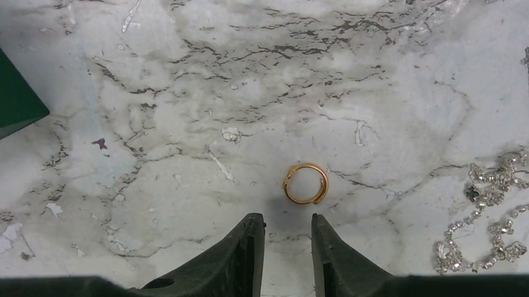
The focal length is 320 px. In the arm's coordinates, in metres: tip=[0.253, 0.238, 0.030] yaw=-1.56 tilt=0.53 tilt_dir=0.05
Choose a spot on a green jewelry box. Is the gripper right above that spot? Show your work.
Green jewelry box: at (12, 107)
Going straight down, the gripper lands at: (288, 207)
Gap right in the image ≈ -0.108 m
Gap up in the image ≈ 0.054 m
Image right, in the arm's axes = (cos(yaw), sin(yaw)) = (cos(-1.56), sin(-1.56)) = (0.011, -1.000)
Image up, in the arm's axes = (-sin(yaw), cos(yaw)) = (1.000, 0.011)
Move = gap right · image right + gap up · image up = -0.108 · (0.011, -1.000) + 0.054 · (1.000, 0.011) = (0.053, 0.109) m
New position = tip + move = (0.253, 0.238) + (0.053, 0.109) = (0.306, 0.347) m
Length of the move = √(0.053² + 0.109²) = 0.121 m
Lined up (within 0.02 m)? 0.121 ≥ 0.02, so no
